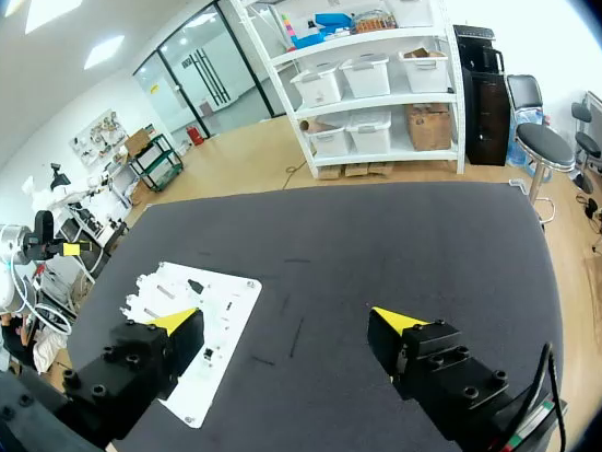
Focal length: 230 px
Q1. What's the distance from my viewpoint to pixel (493, 204)? Measure in meters. Use a full sentence.
A1. The estimated depth of pixel (493, 204) from the camera is 0.29 metres.

Q2. Can you tell how far pixel (251, 230) is from the camera? Measure in meters. Use a full sentence.
A2. By my estimate, pixel (251, 230) is 0.46 metres from the camera.

Q3. Tell me the distance from the viewpoint to pixel (377, 256). Measure in meters. Use a full sentence.
A3. From the viewpoint of this photo, pixel (377, 256) is 0.32 metres away.

Q4. Could you figure out which of pixel (141, 129) and pixel (212, 142) is farther away? Use a full sentence.
A4. Of pixel (141, 129) and pixel (212, 142), the more distant from the viewpoint is pixel (212, 142).

Q5. Camera distance of pixel (158, 81)? Measure in meters. Use a full sentence.
A5. The camera is separated from pixel (158, 81) by 2.76 metres.

Q6. Pixel (124, 84) is less than 5 metres from camera, true? (Y/N)
A6. Y

